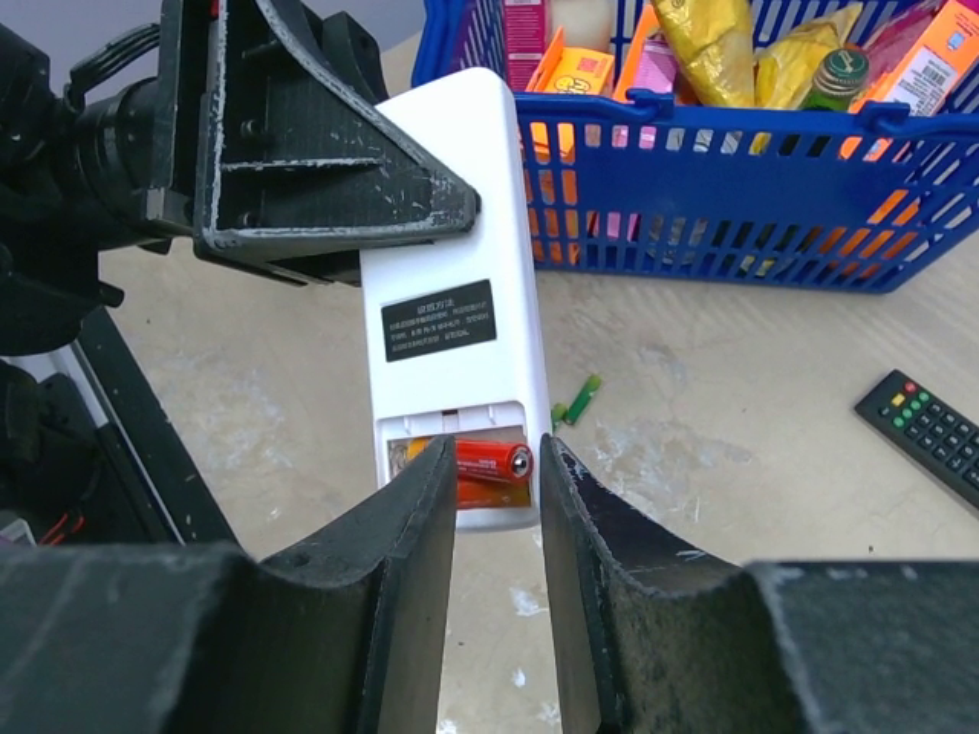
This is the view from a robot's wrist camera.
How far is it, along the gripper's heading, from the fingertips to the remote control at (x=903, y=409)?
Options: 53.7 centimeters | 30.9 centimeters | 17.8 centimeters
Answer: 17.8 centimeters
Need the left-right offset of the red-orange battery at (x=484, y=459) wrt the fingertips.
Answer: Left by 0.3 centimeters.
20 centimeters forward along the gripper axis — would that still leave it short of the basket at (x=705, y=205)?
Options: No | Yes
Answer: Yes
